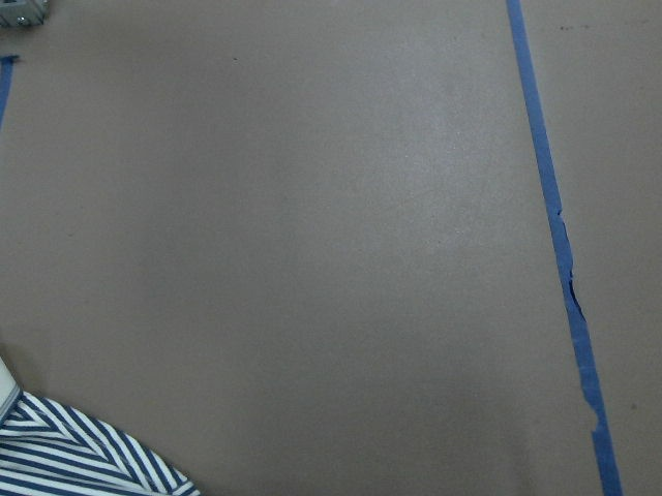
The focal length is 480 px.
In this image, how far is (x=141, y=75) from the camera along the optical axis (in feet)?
1.216

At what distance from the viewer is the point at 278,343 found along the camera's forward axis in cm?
29.6

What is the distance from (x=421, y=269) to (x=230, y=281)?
0.124m

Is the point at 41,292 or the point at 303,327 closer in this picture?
the point at 303,327

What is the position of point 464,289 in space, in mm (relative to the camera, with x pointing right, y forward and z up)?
(83, 298, -27)

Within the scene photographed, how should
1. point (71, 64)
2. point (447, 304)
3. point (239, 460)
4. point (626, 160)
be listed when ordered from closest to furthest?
point (239, 460) < point (447, 304) < point (626, 160) < point (71, 64)

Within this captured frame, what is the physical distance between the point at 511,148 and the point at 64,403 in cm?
33.2

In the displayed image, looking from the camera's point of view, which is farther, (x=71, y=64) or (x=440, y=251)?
(x=71, y=64)

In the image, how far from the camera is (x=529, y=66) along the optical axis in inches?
13.64

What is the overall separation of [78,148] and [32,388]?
171mm

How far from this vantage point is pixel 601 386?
0.274 meters

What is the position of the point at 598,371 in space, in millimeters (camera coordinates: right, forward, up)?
(154, 277, -73)

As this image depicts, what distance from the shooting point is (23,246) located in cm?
33.1

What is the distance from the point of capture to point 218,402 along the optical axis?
11.28 inches

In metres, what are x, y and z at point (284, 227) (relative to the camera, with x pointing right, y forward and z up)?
(-0.032, 0.321, 0.012)

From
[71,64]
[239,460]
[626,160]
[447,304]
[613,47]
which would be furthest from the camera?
[71,64]

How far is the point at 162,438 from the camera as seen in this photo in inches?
11.08

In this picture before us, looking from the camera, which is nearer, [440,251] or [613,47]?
[440,251]

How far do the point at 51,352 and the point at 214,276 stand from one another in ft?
0.372

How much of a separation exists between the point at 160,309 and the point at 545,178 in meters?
0.267

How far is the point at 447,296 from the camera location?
29.8cm

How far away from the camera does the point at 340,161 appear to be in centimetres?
33.4

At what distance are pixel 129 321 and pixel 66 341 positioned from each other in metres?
0.042
